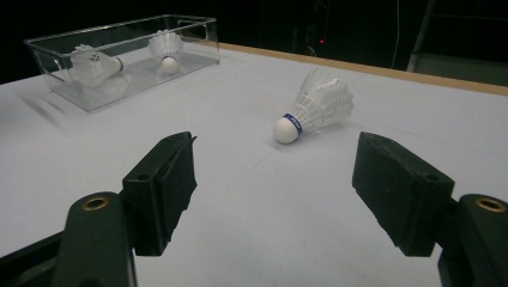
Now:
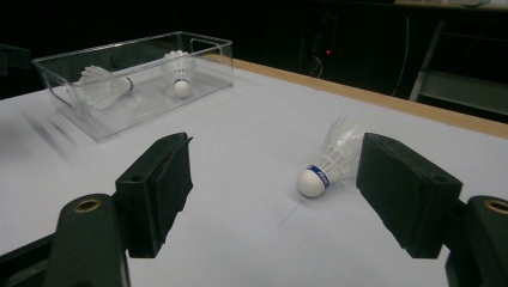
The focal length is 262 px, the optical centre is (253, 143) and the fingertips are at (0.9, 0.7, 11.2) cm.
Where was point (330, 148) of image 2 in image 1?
[302, 96]
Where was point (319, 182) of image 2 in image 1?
[292, 128]
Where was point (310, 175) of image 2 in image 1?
[285, 122]
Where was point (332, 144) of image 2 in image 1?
[304, 93]
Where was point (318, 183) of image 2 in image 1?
[291, 129]
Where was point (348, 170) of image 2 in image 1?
[318, 117]
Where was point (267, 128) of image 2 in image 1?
[250, 94]
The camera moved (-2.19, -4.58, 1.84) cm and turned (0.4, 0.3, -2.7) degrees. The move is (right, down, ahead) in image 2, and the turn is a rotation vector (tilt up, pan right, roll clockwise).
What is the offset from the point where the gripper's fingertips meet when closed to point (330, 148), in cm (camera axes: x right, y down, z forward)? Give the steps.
Match in image 1: (302, 96)
Lens distortion: small
Without the rotation = (302, 96) rotated by (-0.4, -0.3, 2.7) degrees = (303, 100)
Parallax in y = 100 - 148 = -48 px
Pixels from centre = 100 - 143 = -43 px
Depth = (focal length · move down - pixels from centre · move ahead) / parallax = (262 · (-4.58) - (-43) · 1.84) / (-48) = (-1199.96 - (-79.12)) / (-48) = -1120.84 / (-48) = 23.4 cm
Right of the camera = (x - centre x) · depth / focal length = (330 - 253) · 23.4 / 262 = 6.9 cm
Down from the camera = (y - centre y) · depth / focal length = (148 - 143) · 23.4 / 262 = 0.4 cm
From the fingertips = (right, down, depth) - fingertips = (6.9, 0.4, 23.4) - (0.9, 0.7, 11.2) = (6.0, -0.3, 12.2) cm
Between the fingers? no
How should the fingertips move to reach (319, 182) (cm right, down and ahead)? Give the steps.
Match in image 1: (292, 128)
Lens distortion: small
Without the rotation = (292, 128) rotated by (-0.4, -0.3, 2.7) degrees = (291, 132)
Parallax in y = 132 - 182 = -50 px
Pixels from centre = 132 - 143 = -11 px
Depth = (focal length · move down - pixels from centre · move ahead) / parallax = (262 · (-4.58) - (-11) · 1.84) / (-50) = (-1199.96 - (-20.24)) / (-50) = -1179.72 / (-50) = 23.6 cm
Right of the camera = (x - centre x) · depth / focal length = (319 - 253) · 23.6 / 262 = 5.9 cm
Down from the camera = (y - centre y) · depth / focal length = (182 - 143) · 23.6 / 262 = 3.5 cm
From the fingertips = (right, down, depth) - fingertips = (5.9, 3.5, 23.6) - (0.9, 0.7, 11.2) = (5.0, 2.8, 12.4) cm
Between the fingers? no
